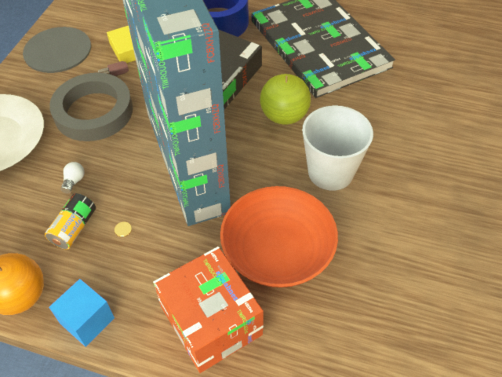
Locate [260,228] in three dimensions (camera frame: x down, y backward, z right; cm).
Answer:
(4.8, -70.3, 1.2)

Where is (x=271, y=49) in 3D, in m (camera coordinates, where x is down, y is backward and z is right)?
(-0.217, -0.904, 0.031)

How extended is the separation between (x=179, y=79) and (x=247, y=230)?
23.7 centimetres

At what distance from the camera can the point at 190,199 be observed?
670 mm

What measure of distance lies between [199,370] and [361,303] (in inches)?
7.63

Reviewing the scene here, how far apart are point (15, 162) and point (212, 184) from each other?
28.1 cm

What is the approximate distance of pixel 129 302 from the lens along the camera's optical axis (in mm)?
651

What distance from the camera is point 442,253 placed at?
0.685 metres

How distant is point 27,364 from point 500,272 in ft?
4.127

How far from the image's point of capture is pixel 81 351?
0.618m

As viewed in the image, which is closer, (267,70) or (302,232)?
(302,232)

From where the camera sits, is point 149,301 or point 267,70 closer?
point 149,301

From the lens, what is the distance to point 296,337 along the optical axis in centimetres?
62.5

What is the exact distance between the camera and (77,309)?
0.601 m

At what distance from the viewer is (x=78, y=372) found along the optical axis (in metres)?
1.487

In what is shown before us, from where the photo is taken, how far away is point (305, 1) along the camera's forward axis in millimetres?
951

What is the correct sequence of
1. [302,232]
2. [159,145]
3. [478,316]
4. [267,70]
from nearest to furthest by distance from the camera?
[478,316]
[302,232]
[159,145]
[267,70]
